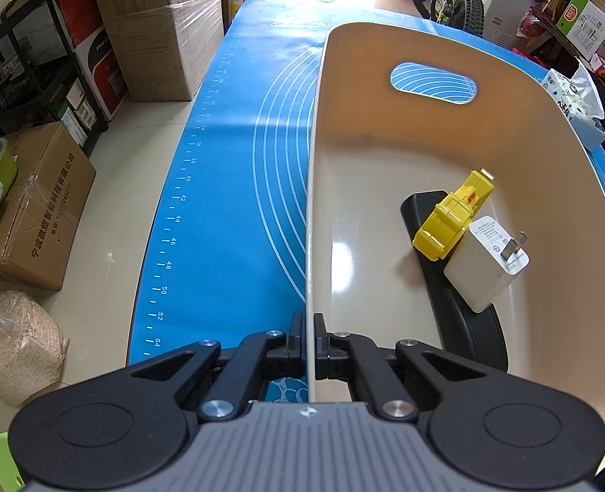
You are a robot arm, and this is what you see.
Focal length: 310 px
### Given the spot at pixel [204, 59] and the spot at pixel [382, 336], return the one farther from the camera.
the spot at pixel [204, 59]

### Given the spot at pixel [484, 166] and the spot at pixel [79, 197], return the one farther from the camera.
the spot at pixel [79, 197]

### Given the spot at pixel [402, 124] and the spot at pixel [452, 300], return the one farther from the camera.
the spot at pixel [402, 124]

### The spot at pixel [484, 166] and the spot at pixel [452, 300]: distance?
approx. 6.1 in

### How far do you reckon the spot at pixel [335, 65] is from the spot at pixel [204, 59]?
approx. 37.6 in

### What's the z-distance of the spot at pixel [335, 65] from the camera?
approx. 7.9 in

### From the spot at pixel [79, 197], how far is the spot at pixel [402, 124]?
approx. 33.4 in

